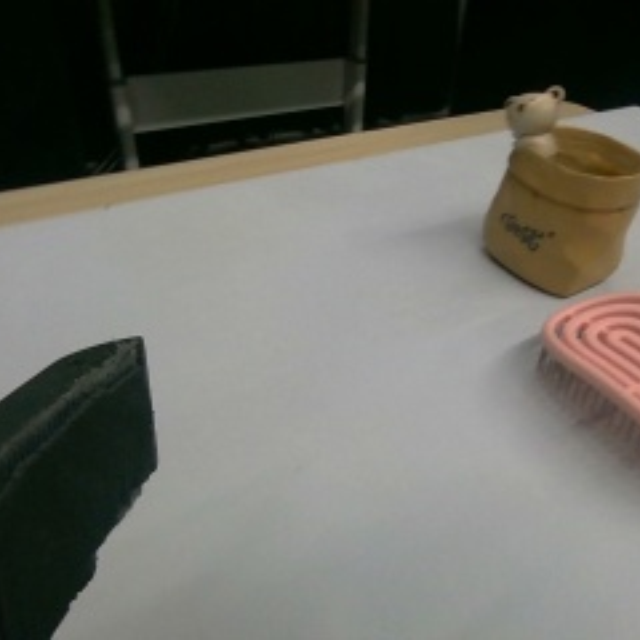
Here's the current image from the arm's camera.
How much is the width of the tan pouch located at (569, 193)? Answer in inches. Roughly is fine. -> roughly 3 inches
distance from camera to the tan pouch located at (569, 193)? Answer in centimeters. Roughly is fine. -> roughly 31 centimeters
